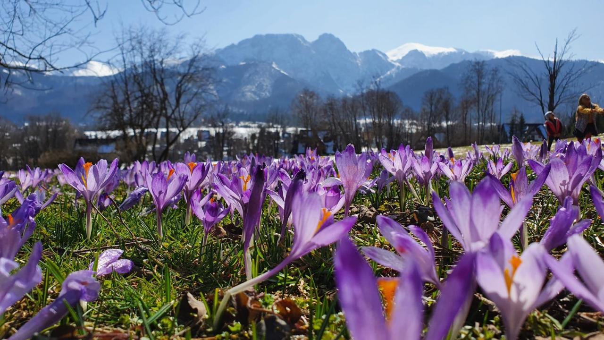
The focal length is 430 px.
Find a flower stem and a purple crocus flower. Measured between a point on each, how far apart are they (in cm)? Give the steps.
Flower stem: at (243, 288), depth ≈ 27.2 cm
Purple crocus flower: at (304, 239), depth ≈ 25.9 cm
Difference in the image plane ≈ 5.1 cm
Depth difference = 27.2 - 25.9 = 1.3 cm
Total distance = √(difference in the image plane² + depth difference²) = √(5.1² + 1.3²) = 5.3 cm
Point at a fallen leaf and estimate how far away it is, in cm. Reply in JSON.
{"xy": [191, 311], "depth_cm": 32.5}
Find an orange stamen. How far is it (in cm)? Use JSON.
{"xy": [388, 293], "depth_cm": 20.6}
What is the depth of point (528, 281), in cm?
20.6
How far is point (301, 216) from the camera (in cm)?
25.4
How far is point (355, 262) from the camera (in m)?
0.17
